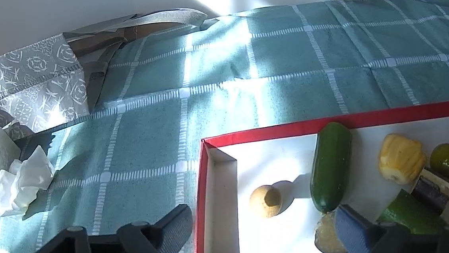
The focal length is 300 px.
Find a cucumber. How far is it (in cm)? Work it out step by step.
Position in the image: (331, 160)
Endpoints: (312, 165), (349, 170)
Apparent span = sqrt((349 - 312)^2 + (170 - 165)^2) = 37 px
Real span ≈ 3.2 cm
Depth = focal length * real span / apparent span = 300 * 3.2 / 37 = 25.9 cm
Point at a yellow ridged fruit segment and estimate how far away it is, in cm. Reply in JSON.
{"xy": [402, 158], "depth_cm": 23.8}
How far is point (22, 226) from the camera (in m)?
0.26
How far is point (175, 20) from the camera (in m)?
0.41
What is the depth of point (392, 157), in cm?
24.0
